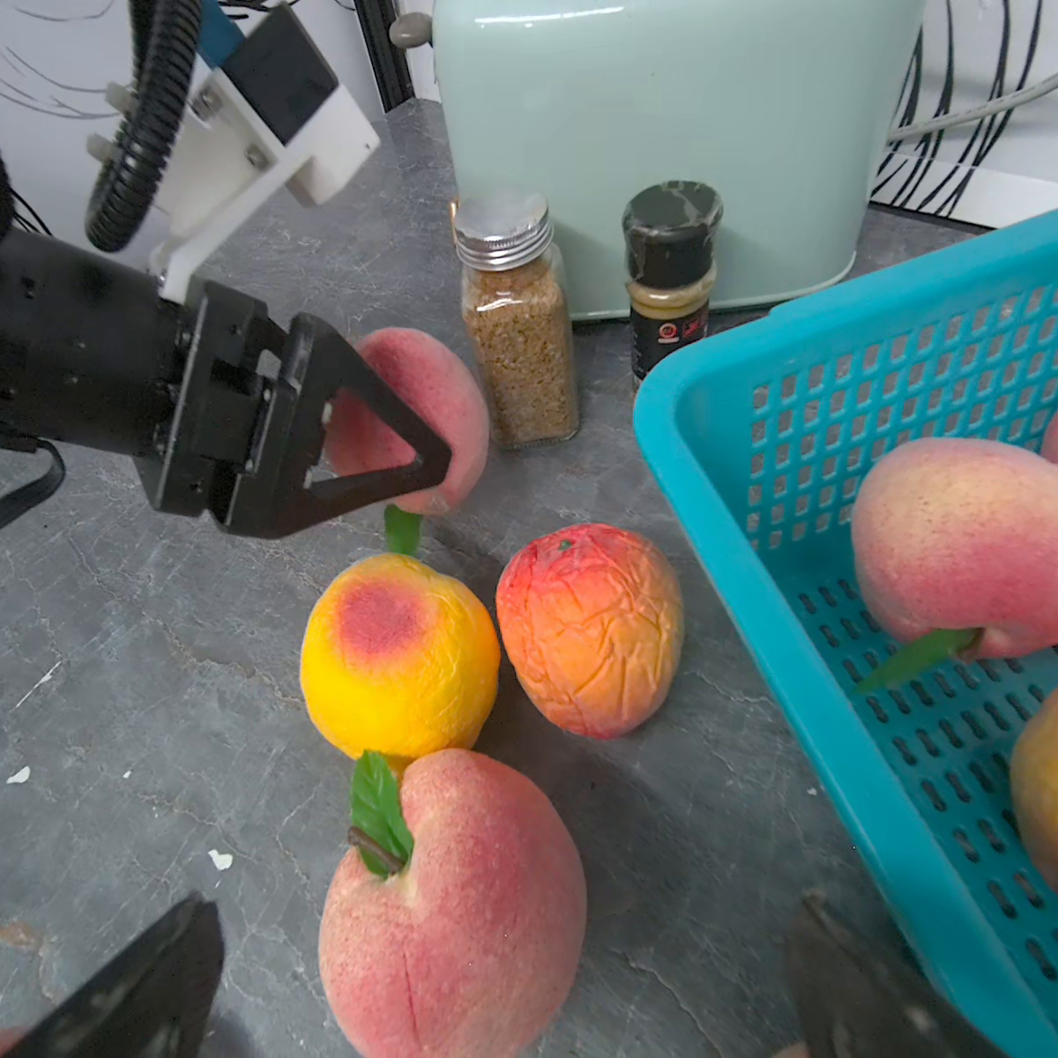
Can you work out the 3D position of the ribbed metal lid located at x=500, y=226 relative to the camera? Please use x forward, y left, z up and give the numbers in millimetres.
(250, 1, 118)
Relative to the camera, what is the 3D location of the label? Give three values in millimetres along the axes x forward, y left, z up.
(281, -74, 84)
Report x, y, z in millimetres for the green leaf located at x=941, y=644, relative to the camera, with axes x forward, y left, z up.
(195, -145, -37)
